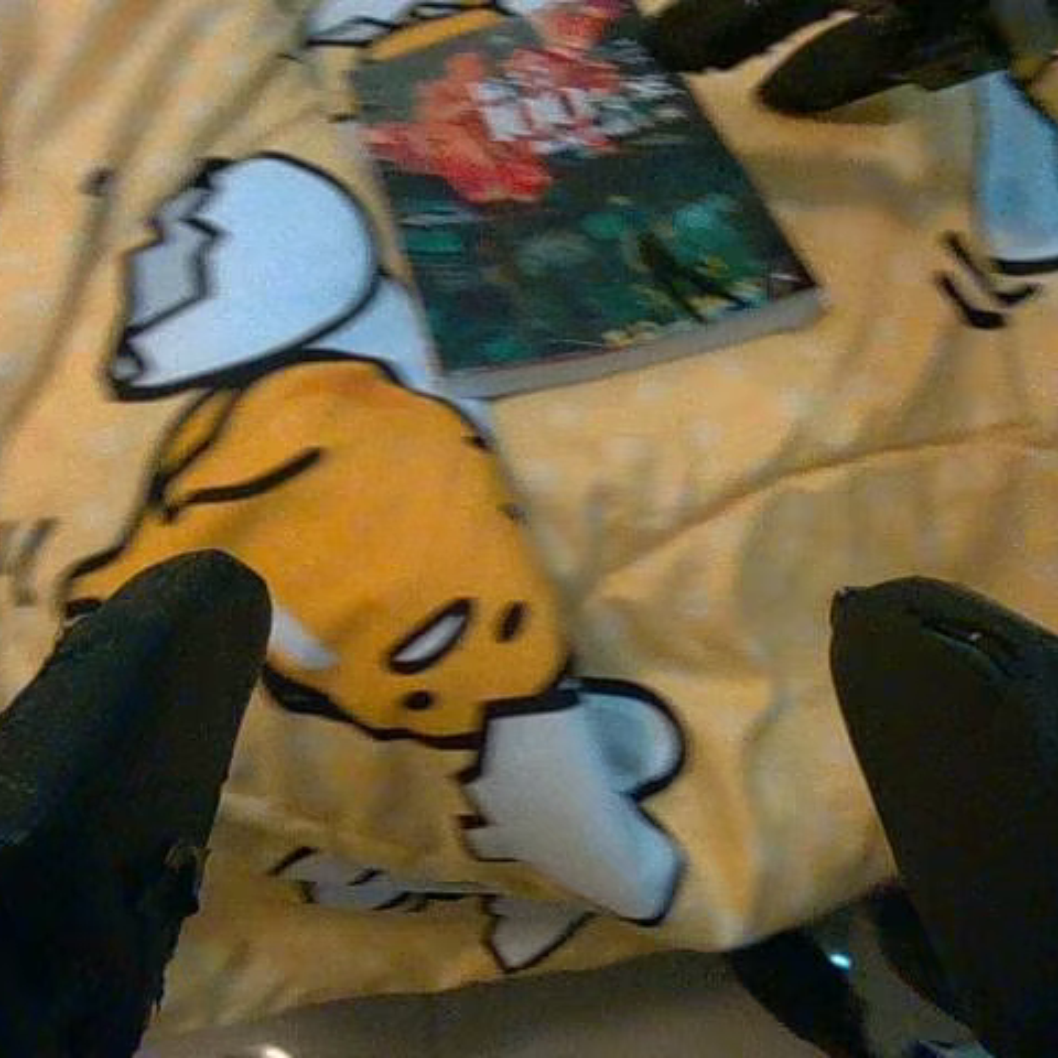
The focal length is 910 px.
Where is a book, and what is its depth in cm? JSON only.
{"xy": [585, 236], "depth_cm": 33.8}
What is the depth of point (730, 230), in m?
0.34
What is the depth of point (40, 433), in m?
0.29
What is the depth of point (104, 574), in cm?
27.8
